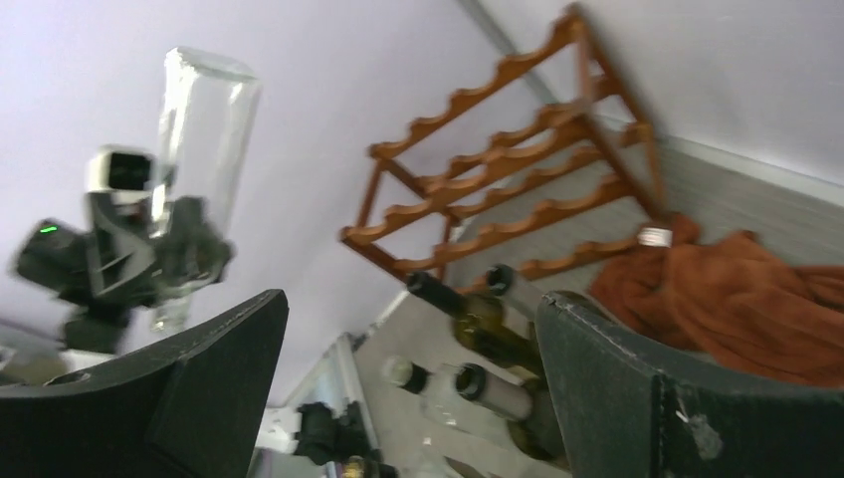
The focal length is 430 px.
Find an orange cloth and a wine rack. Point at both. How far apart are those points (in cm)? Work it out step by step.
Orange cloth: at (716, 299), depth ≈ 46.6 cm
Wine rack: at (572, 124), depth ≈ 45.9 cm
Gap across the image ≈ 24.7 cm
Depth gap = 46.6 - 45.9 = 0.7 cm
Straight-line distance = sqrt(gap across the image^2 + depth gap^2) = sqrt(24.7^2 + 0.7^2) = 24.7 cm
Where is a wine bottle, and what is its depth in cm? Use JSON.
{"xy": [520, 403], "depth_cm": 36.0}
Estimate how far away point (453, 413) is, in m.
0.465
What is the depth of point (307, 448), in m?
0.725
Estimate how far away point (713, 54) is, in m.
0.466
